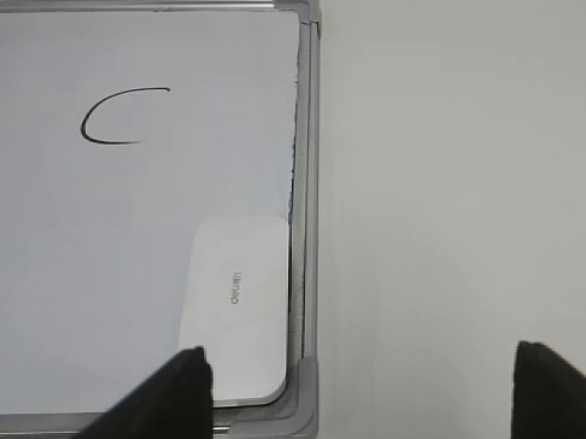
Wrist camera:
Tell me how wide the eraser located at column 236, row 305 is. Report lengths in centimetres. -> 6.6 centimetres.
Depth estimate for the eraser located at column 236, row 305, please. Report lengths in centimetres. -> 35.8 centimetres.
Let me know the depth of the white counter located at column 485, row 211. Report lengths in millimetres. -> 436 millimetres.
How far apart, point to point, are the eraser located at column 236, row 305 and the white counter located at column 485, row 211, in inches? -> 7.6 inches.
